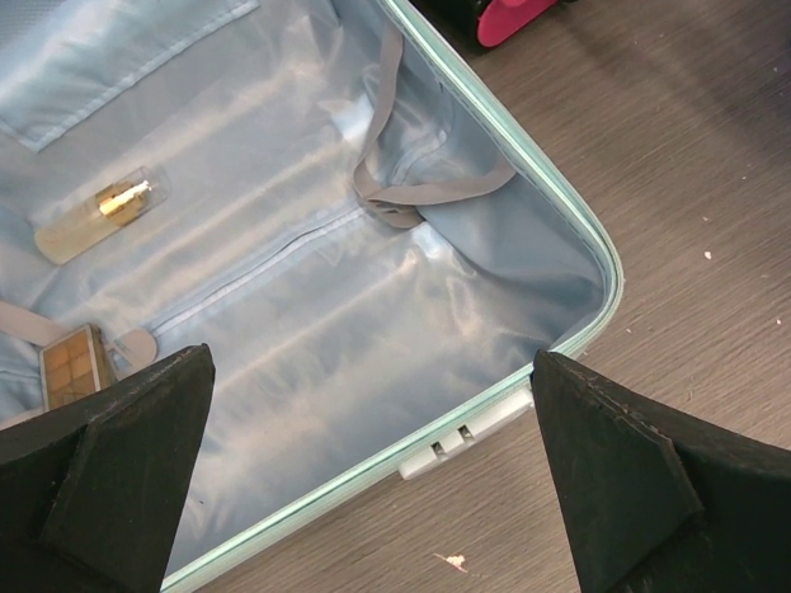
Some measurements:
If the arm must approach the luggage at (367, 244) from the side without crossing over the bottle at (128, 198) in the image, should it come from the left or right? right
If a line-scan sensor read this frame column by column starting from the right edge, which would it capture first, the luggage or the bottle at (128, 198)? the luggage
